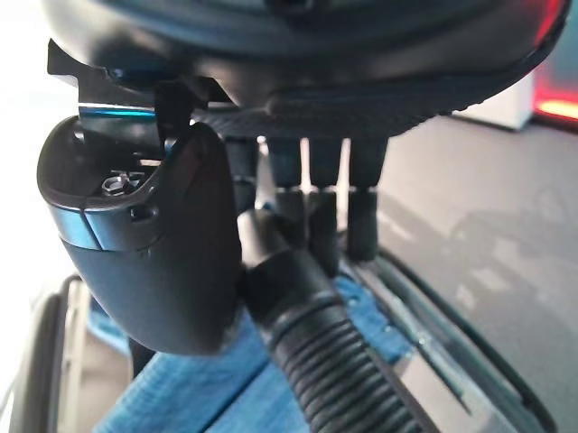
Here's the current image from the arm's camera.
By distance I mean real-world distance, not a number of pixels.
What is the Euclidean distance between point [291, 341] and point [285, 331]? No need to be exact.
roughly 3 mm
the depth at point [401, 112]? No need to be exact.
roughly 63 mm
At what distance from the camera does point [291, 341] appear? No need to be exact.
roughly 76 mm
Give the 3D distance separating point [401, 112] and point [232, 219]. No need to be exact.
roughly 52 mm
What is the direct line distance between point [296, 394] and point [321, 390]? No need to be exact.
roughly 6 mm
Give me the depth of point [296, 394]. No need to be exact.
roughly 69 mm
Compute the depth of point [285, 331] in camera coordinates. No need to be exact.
roughly 77 mm
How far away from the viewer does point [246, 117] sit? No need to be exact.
roughly 79 mm
